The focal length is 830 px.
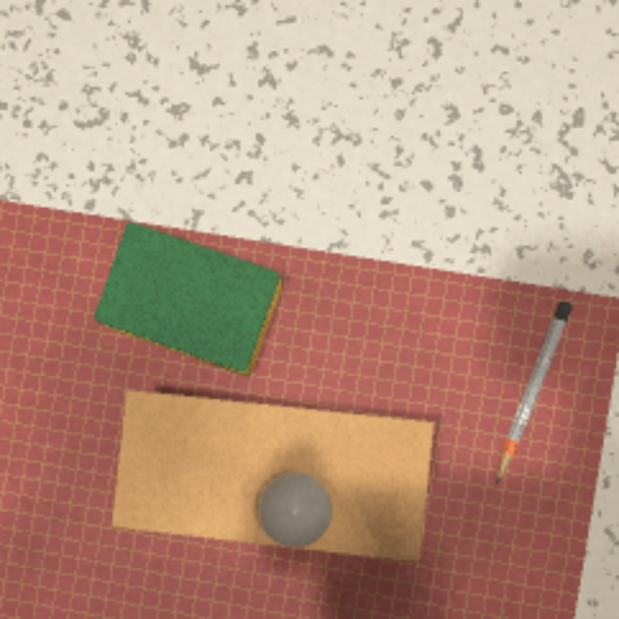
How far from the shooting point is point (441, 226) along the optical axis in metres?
0.556

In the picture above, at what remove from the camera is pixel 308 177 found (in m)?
0.561

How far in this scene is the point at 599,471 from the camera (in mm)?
531

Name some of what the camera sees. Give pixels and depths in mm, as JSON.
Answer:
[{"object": "pencil", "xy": [533, 387], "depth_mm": 531}, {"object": "sponge", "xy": [188, 297], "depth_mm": 507}, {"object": "ball", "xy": [295, 510], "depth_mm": 411}, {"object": "box", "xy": [244, 446], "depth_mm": 456}]

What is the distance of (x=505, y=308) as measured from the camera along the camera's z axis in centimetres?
54.7

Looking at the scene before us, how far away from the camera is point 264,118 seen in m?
0.568

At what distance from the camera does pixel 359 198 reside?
1.834 ft
